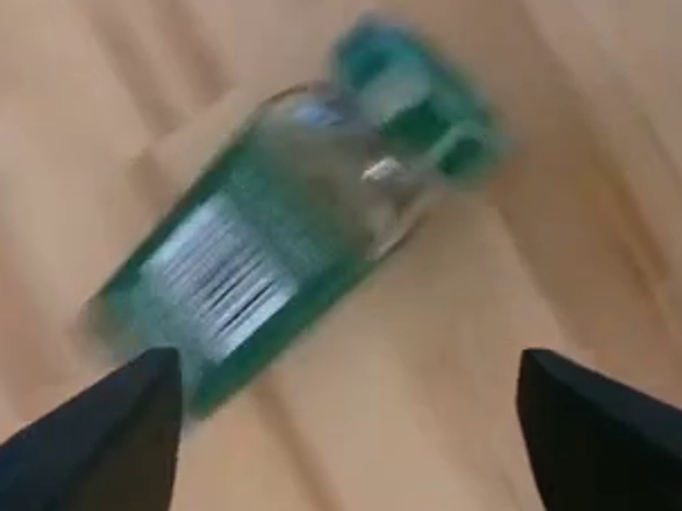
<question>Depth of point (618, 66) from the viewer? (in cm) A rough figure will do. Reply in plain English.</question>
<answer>From the lens, point (618, 66) is about 17 cm away.</answer>
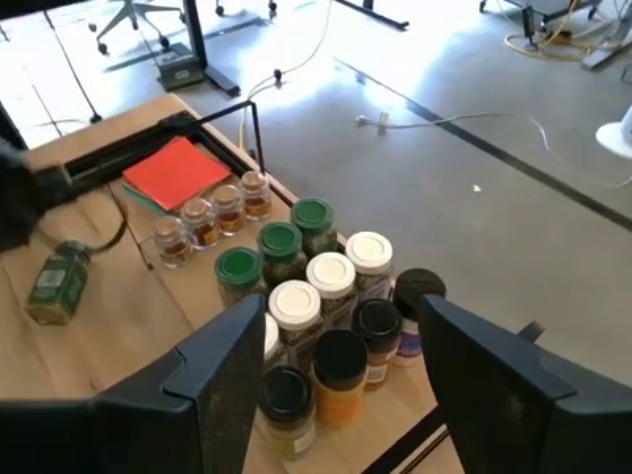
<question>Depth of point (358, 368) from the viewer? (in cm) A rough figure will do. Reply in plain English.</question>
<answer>From the lens, point (358, 368) is about 33 cm away.</answer>
